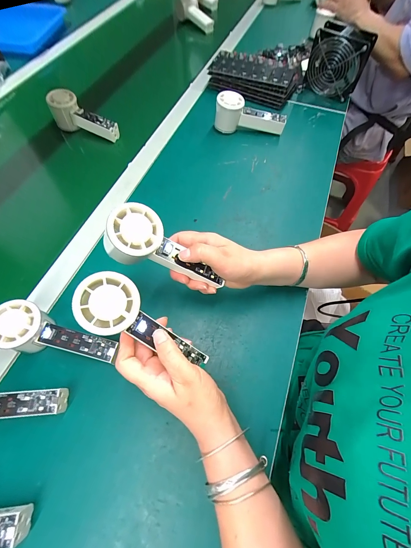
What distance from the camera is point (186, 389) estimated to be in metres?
0.231

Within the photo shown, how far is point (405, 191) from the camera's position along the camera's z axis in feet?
4.500

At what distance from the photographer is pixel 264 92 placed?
60.1 cm

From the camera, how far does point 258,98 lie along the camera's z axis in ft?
2.004

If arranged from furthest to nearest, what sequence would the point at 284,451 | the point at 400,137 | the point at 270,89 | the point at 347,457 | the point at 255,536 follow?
the point at 400,137, the point at 270,89, the point at 284,451, the point at 255,536, the point at 347,457

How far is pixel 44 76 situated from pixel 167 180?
4.997ft

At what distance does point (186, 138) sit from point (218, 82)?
0.224 m

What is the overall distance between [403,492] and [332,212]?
1575 mm

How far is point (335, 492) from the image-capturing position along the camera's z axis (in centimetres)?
16.7

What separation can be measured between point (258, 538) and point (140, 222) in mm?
308

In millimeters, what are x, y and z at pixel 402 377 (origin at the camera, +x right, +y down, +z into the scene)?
(138, 73, 174)

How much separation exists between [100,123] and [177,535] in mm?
672

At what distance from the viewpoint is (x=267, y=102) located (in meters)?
0.612

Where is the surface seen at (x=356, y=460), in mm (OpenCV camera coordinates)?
(102, 125, 166)

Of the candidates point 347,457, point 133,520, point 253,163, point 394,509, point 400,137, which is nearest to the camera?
point 394,509

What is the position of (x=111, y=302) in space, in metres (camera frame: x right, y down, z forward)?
(-0.088, 0.026, 0.231)

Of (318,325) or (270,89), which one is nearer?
(318,325)

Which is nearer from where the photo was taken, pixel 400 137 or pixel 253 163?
pixel 253 163

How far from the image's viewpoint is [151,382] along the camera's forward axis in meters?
0.239

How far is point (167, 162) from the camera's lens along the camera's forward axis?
0.511m

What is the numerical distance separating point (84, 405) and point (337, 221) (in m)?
1.251

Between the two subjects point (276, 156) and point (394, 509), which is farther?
point (276, 156)

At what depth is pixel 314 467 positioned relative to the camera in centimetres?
18.8
